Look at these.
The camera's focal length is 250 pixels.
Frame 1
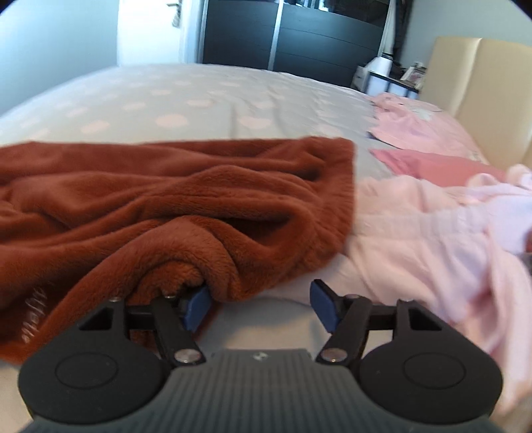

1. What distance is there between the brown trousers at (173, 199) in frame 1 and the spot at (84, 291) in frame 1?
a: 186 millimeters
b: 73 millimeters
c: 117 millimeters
b
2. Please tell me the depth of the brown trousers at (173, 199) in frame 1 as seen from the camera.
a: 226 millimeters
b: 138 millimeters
b
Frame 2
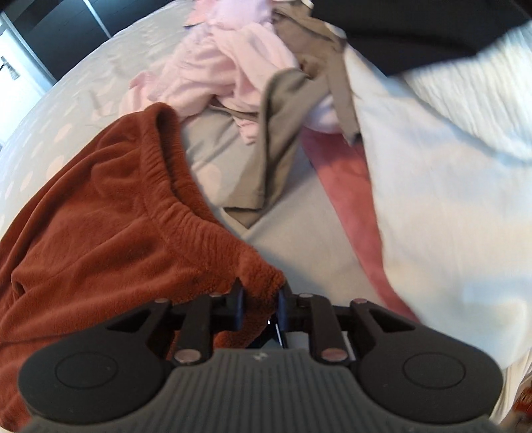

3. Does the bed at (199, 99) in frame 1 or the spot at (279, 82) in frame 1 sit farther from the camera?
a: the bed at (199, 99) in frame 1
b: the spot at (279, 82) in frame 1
b
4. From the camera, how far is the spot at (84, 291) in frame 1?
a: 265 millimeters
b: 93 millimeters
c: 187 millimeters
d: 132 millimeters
b
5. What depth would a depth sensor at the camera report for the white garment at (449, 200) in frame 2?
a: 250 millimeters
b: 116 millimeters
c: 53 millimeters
b
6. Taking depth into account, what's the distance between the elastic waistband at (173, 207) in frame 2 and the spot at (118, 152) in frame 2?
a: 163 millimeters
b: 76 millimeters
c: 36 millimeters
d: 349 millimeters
a
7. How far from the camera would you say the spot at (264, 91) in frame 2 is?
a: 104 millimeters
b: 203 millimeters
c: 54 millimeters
b
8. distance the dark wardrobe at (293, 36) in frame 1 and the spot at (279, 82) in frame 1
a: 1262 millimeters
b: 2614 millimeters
a
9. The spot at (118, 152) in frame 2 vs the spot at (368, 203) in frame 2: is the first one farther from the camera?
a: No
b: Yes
b
